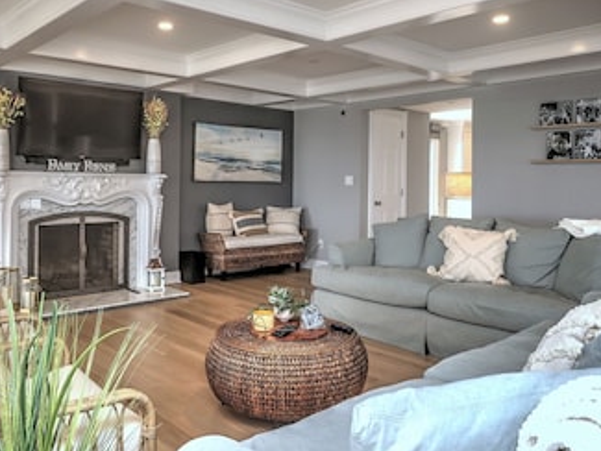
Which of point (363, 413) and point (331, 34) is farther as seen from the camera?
point (331, 34)

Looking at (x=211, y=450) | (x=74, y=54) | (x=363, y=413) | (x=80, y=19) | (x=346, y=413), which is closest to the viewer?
(x=363, y=413)

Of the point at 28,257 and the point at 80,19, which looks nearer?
the point at 80,19

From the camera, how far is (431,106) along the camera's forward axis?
776cm

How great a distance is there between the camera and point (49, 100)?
5.46m

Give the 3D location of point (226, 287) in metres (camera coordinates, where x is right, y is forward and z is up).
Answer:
(-0.87, 6.54, -0.70)

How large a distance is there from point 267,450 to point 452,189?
6.12 metres

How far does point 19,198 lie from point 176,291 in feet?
6.22

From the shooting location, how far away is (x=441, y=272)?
14.2ft

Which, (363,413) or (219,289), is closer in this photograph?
(363,413)

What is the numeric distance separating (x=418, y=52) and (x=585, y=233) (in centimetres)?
212

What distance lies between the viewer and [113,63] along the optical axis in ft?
16.7

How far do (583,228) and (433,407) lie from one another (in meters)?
3.63

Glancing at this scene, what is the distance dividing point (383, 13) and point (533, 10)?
3.74 ft

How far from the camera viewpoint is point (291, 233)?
7.67 meters

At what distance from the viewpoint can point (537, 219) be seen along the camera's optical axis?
18.9 feet

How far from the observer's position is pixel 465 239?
4.33 metres

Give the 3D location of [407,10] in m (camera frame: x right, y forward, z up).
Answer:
(0.70, 3.64, 1.43)

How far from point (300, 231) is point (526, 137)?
3.28m

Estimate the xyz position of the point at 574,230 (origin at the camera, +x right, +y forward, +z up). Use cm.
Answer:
(198, 417, -2)

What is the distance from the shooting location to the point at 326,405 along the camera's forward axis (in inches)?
106

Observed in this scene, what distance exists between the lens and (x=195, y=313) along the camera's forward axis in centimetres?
523

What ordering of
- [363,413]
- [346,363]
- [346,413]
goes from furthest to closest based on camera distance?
[346,363] > [346,413] > [363,413]
